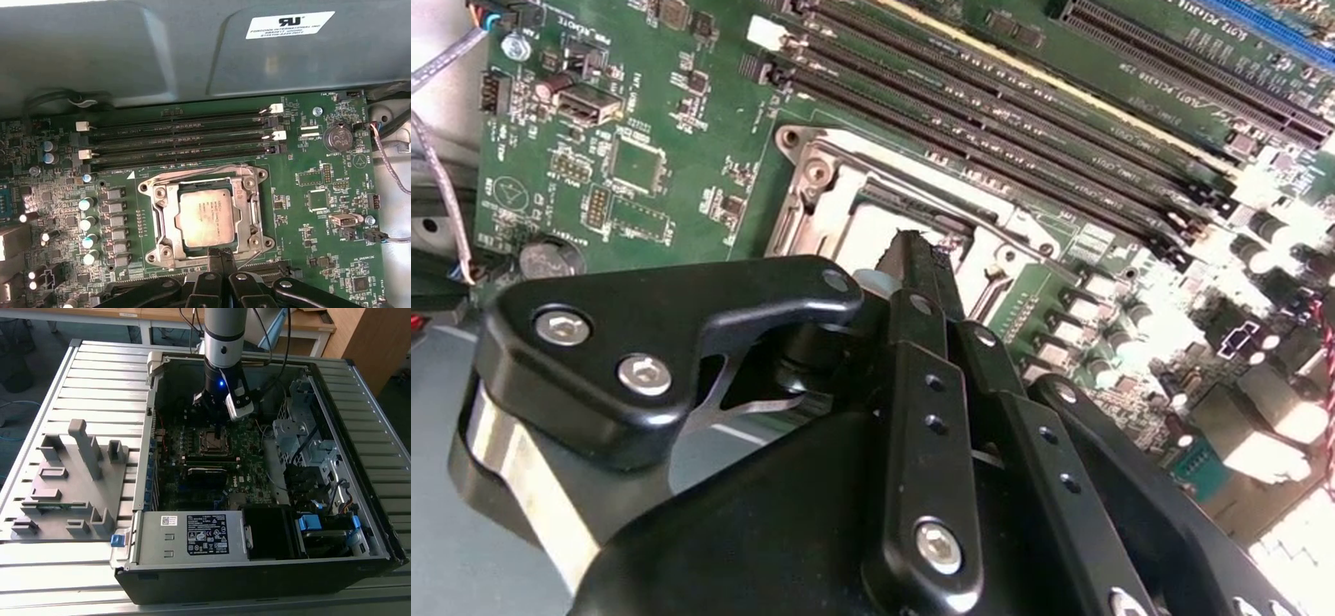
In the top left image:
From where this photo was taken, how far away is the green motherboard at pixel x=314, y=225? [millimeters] ~207 mm
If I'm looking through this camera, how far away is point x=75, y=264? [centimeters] ~19.6 cm
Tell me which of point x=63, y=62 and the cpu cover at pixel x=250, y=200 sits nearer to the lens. Point x=63, y=62
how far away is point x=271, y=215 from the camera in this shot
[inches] ~8.1 in
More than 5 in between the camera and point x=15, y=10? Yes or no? No
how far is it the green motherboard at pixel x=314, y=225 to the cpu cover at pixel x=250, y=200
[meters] ~0.059 m
